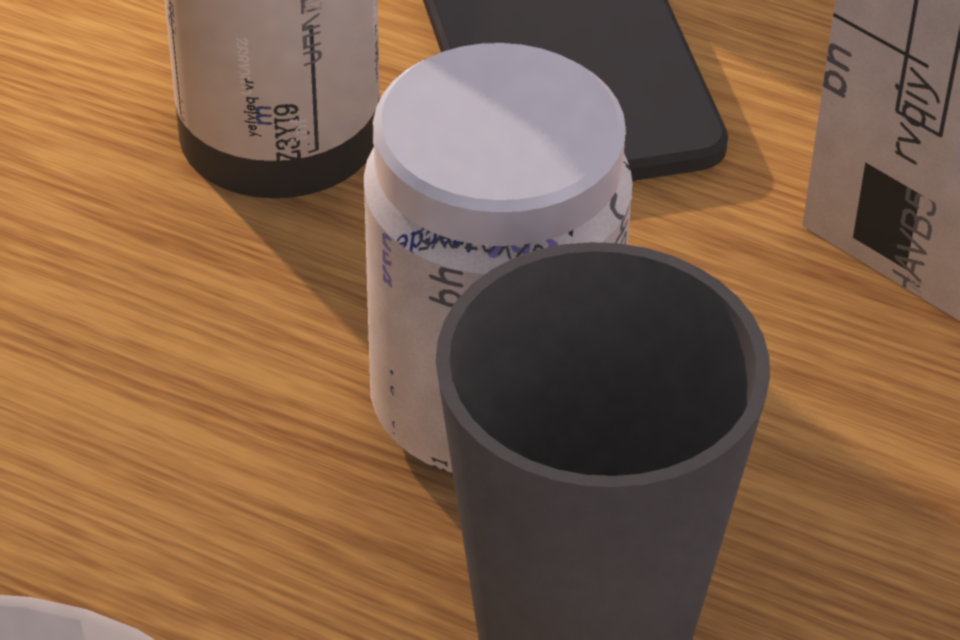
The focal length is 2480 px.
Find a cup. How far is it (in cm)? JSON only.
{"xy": [604, 405], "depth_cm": 59.0}
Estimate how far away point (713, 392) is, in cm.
56.6
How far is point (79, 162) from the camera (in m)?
0.733
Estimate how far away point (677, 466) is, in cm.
51.6
